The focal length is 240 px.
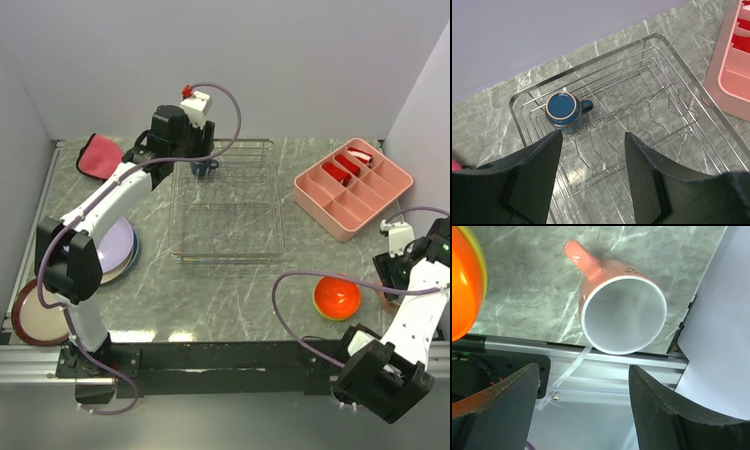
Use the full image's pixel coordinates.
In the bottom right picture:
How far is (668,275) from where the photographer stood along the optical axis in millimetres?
270

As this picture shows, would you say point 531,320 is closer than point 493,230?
No

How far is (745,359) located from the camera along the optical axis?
256 millimetres

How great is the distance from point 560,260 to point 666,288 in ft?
0.41

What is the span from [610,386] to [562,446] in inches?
6.26

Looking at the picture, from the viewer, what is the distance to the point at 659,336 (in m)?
0.32

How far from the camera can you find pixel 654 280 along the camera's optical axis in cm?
27.0

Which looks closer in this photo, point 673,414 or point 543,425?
point 673,414

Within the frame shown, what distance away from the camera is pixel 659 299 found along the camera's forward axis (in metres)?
0.19

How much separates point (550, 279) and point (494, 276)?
0.06 m

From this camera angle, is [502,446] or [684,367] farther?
[684,367]

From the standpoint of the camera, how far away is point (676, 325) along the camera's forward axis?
312 mm

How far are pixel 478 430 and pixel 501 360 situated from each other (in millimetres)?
231

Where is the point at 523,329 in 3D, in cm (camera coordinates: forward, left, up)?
(27.6, 9.1, 0.9)

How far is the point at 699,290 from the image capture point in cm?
31.0

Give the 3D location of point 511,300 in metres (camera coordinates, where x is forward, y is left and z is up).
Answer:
(0.253, 0.096, 0.040)

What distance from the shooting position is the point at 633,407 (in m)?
0.13
